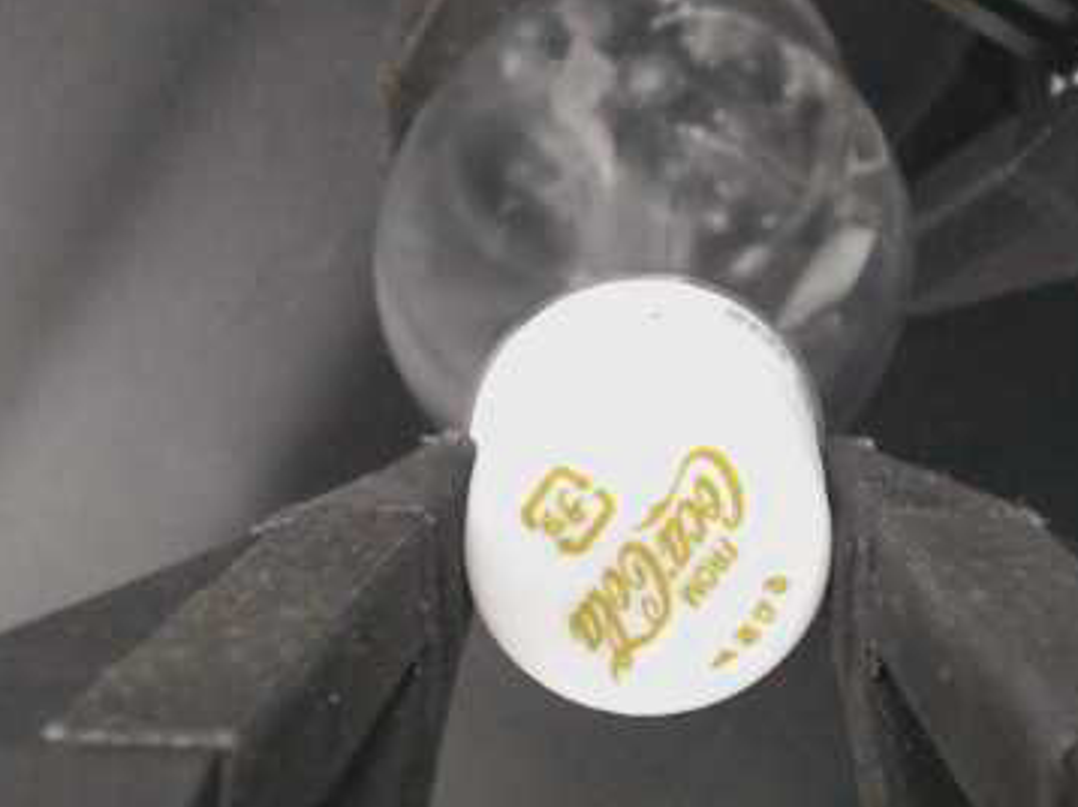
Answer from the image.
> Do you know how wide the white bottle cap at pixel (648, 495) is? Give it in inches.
1.1 in.
